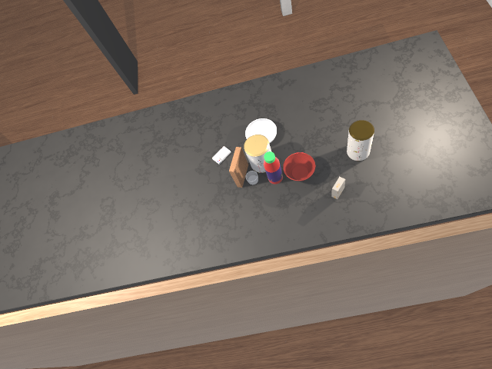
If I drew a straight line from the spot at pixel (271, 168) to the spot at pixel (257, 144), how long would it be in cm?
About 8.6 cm.
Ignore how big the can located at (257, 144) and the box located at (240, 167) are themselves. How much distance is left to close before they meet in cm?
About 0.7 cm.
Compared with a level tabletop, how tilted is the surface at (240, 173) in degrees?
About 90°.
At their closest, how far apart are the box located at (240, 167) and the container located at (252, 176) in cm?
About 0.9 cm.
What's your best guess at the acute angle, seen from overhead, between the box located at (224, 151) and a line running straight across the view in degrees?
About 47°.
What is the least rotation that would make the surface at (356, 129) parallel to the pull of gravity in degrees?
About 90°.
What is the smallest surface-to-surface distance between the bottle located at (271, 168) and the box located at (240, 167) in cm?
About 7.2 cm.
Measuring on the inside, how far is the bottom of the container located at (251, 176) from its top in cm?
About 2.3 cm.
